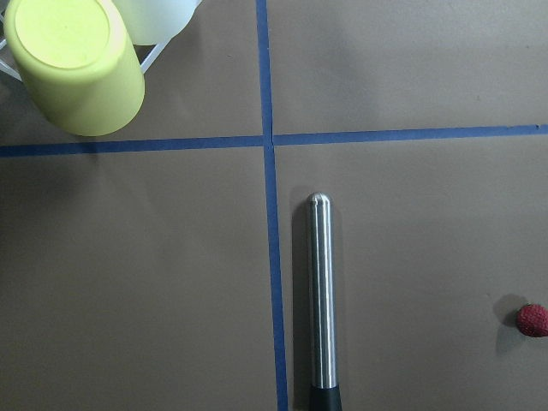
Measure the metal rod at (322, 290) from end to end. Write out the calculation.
Real size ≈ 17.4 cm
Opposite edges: (320, 192), (325, 388)
Apparent size = sqrt((325 - 320)^2 + (388 - 192)^2) = 196 px
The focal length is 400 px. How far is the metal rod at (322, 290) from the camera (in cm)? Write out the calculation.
Depth = focal length * real size / apparent size = 400 * 17.4 / 196 = 35.5 cm
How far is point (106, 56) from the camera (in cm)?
20.5
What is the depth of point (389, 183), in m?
0.374
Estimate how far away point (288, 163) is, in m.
0.366
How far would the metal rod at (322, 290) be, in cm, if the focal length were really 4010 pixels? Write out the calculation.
Depth = focal length * real size / apparent size = 4010 * 17.4 / 196 = 356.0 cm
